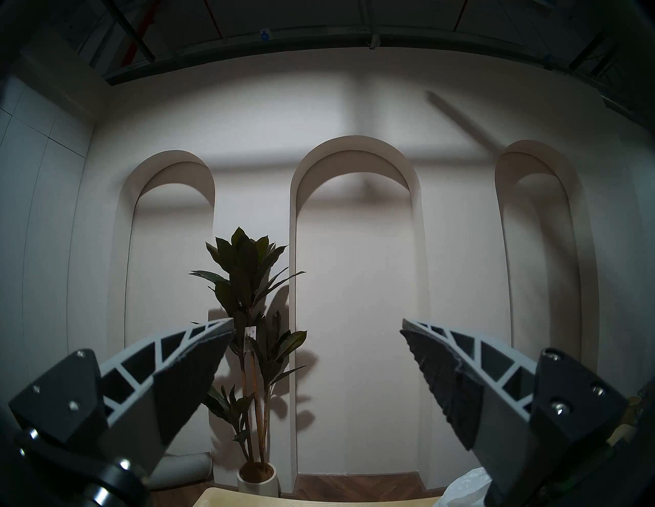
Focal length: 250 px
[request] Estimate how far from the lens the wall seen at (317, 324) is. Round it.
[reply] 158 centimetres
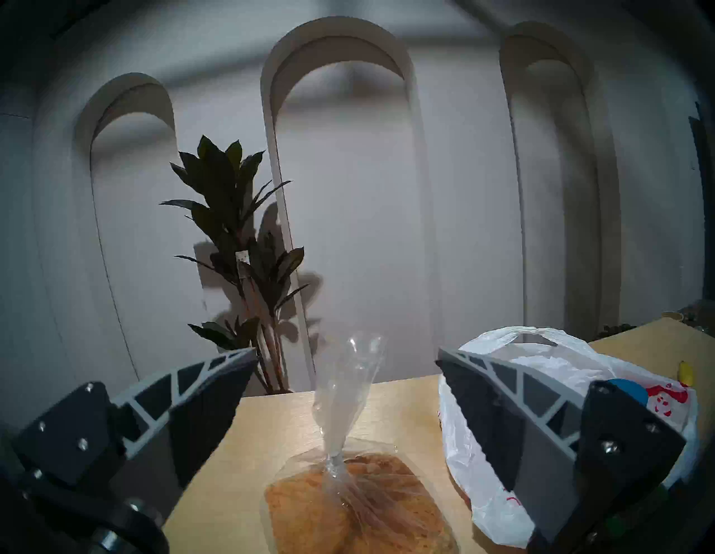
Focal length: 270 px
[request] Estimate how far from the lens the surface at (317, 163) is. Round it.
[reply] 152 centimetres
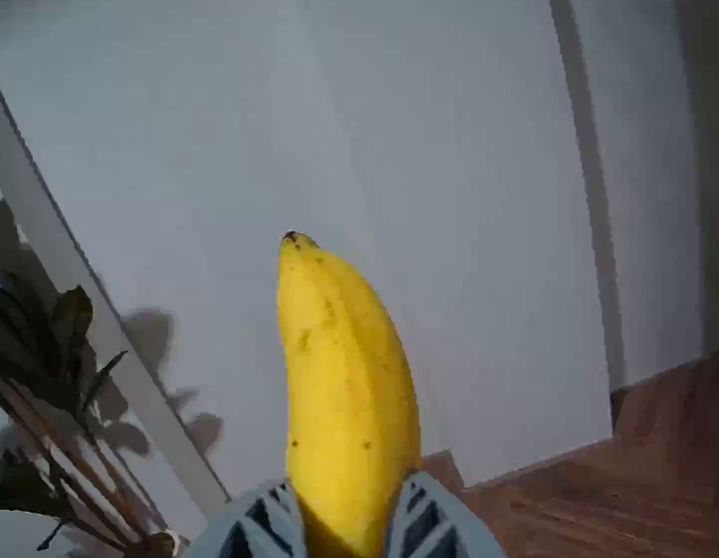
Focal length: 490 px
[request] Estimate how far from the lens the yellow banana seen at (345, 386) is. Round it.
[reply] 11 centimetres
